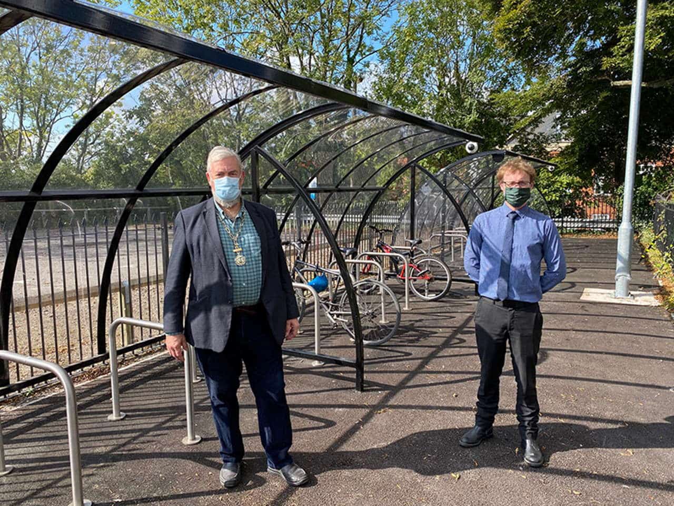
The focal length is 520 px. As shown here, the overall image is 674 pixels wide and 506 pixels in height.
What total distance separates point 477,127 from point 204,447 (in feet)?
64.0

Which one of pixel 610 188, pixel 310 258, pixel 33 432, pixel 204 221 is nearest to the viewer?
pixel 204 221

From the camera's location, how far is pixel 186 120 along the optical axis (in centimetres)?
481

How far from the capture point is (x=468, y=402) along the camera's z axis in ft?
13.4

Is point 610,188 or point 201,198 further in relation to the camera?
point 610,188

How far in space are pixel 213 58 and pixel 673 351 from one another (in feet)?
17.3

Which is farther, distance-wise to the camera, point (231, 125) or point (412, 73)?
point (412, 73)

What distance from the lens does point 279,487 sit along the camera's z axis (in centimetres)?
292

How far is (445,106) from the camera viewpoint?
2070 centimetres

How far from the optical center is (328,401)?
13.6 ft

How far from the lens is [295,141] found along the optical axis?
679cm

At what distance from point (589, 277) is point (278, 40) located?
14.6 meters

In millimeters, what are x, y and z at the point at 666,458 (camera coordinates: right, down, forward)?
(2053, 1282, 3232)

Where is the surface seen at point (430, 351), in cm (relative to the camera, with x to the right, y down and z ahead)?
(99, 104, 548)

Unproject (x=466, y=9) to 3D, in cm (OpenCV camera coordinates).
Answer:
(513, -967, 2059)

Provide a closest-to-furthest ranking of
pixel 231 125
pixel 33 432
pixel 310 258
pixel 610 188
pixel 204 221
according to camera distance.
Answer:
pixel 204 221, pixel 33 432, pixel 231 125, pixel 310 258, pixel 610 188

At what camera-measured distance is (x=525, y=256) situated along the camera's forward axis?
304cm

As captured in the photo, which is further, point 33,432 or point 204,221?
point 33,432

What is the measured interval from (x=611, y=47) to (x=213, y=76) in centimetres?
1680

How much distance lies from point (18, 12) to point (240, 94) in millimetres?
2149

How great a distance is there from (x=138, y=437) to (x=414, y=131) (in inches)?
223

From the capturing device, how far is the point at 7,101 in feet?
12.6

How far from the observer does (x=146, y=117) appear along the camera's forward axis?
4570 millimetres
